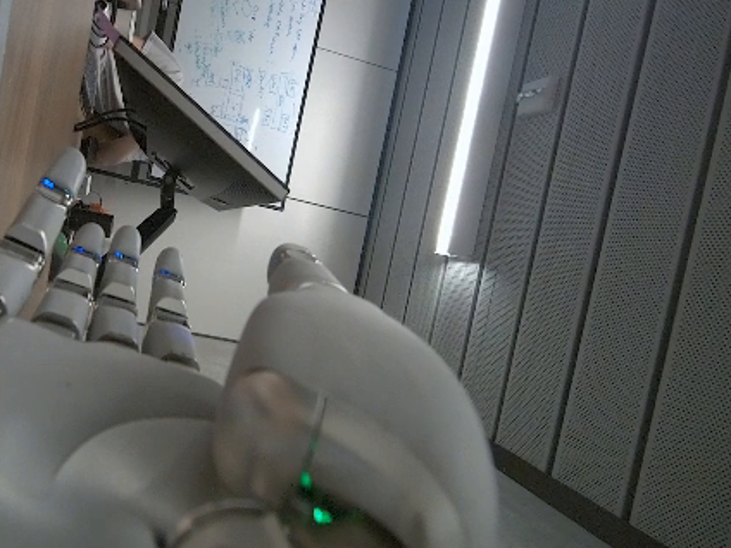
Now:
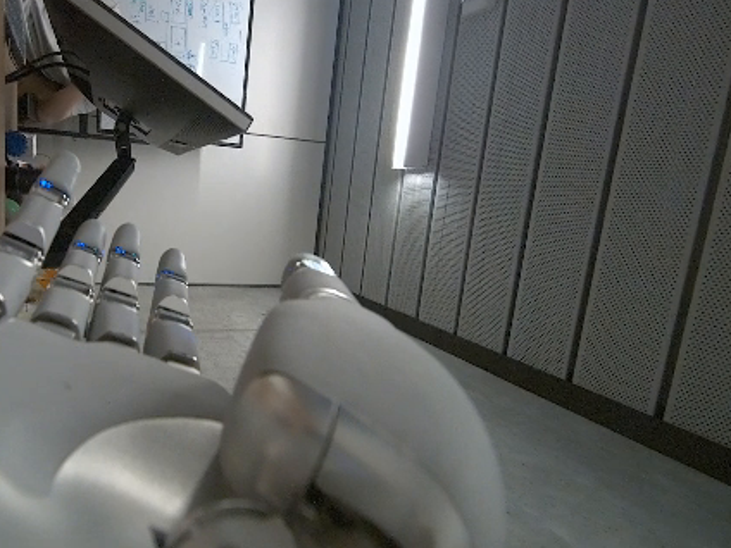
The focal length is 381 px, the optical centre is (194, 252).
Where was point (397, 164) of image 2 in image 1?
[441, 250]
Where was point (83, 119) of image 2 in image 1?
[136, 165]
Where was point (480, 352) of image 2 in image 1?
[521, 467]
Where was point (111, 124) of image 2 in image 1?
[159, 174]
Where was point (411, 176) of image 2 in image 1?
[454, 264]
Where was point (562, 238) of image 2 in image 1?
[620, 354]
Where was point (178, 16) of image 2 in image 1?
[236, 84]
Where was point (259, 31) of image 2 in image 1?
[312, 106]
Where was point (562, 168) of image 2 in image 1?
[621, 278]
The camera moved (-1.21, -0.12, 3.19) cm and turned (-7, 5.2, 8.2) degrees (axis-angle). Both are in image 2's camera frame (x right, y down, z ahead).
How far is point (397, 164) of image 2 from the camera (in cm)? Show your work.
Same point in image 1: (441, 250)
Lens distortion: small
Corrected for the turn = (441, 250) rotated by (7, -5.2, -8.2) degrees = (392, 173)
Parallax in y = 173 - 164 = 9 px, too small to triangulate
Depth ≈ 174.7 cm
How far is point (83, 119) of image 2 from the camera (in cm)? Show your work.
Same point in image 1: (136, 165)
Lens distortion: small, but non-square pixels can throw off triangulation
Depth ≈ 188.1 cm
